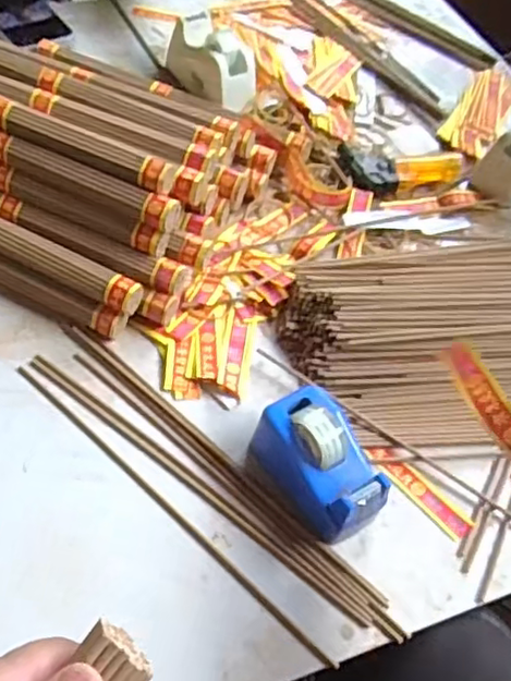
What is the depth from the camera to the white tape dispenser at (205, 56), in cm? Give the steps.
Edges: (172, 32), (255, 98)
True span across the view ~ 11.4 cm
Span in pixels = sqrt((255 - 172)**2 + (98 - 32)**2) = 106 px
Focal length ~ 680 px
Distance from the camera = focal length * true span / span in pixels = 680 * 11.4 / 106 = 73.1 cm
